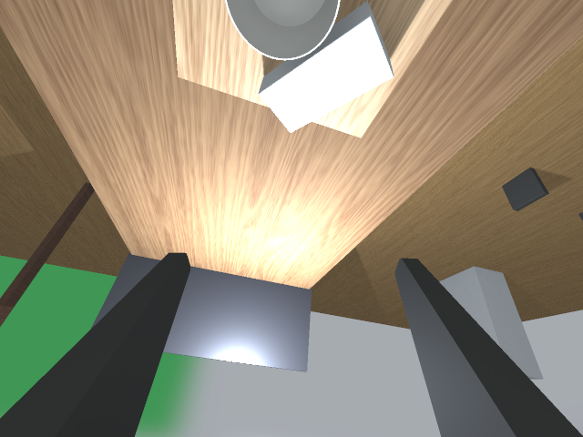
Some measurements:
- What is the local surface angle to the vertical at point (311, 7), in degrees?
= 90
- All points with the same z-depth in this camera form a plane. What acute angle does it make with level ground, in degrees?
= 56
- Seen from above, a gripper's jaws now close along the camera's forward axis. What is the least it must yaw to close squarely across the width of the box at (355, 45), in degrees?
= 36
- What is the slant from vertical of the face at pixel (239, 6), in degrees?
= 7
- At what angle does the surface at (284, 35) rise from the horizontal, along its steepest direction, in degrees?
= 79
